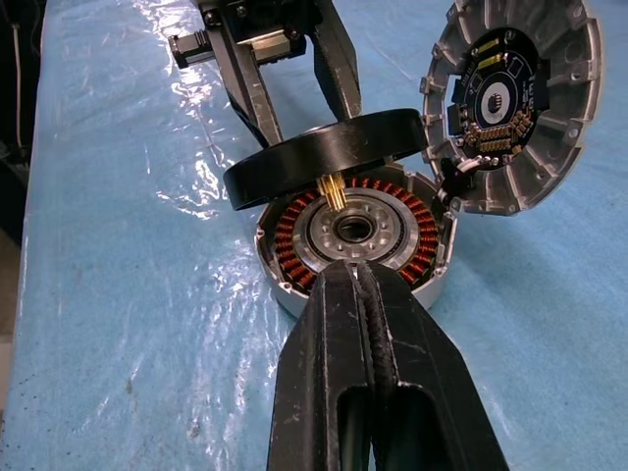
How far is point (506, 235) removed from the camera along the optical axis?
0.207 m

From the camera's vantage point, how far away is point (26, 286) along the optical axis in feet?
0.707

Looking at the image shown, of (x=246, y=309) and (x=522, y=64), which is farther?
(x=246, y=309)

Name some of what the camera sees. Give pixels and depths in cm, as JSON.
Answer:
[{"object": "blue sheet", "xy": [129, 295], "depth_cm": 20.5}, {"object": "lid", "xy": [510, 103], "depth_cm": 15.0}, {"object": "housing", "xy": [350, 235], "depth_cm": 18.8}]

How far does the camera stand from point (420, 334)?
0.069m

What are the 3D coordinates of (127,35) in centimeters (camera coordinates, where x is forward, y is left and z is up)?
(43.5, 20.9, 22.9)

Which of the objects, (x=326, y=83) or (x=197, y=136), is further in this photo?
(x=197, y=136)

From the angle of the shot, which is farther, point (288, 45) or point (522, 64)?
point (288, 45)

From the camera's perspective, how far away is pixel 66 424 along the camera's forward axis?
165 millimetres

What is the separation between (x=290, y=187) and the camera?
0.426 feet

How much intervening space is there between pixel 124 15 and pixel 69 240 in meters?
0.378

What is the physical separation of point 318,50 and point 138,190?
0.515ft

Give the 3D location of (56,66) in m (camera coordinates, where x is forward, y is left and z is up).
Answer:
(0.402, 0.267, 0.180)

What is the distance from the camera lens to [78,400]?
17.0 cm

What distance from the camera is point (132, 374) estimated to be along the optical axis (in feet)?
0.579

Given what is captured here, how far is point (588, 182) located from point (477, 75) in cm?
11.6

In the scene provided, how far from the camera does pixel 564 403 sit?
153 mm

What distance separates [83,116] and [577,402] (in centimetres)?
39.3
